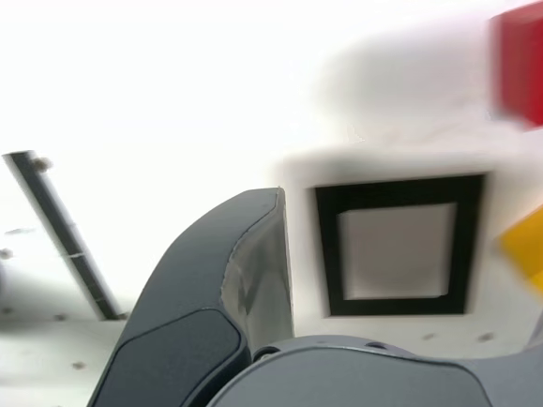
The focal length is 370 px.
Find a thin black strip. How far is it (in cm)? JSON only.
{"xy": [44, 202], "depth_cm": 24.7}
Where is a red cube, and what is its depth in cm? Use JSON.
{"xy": [538, 49], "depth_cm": 13.7}
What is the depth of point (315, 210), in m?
0.220
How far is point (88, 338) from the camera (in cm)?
32.3
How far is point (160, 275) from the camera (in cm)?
8.5
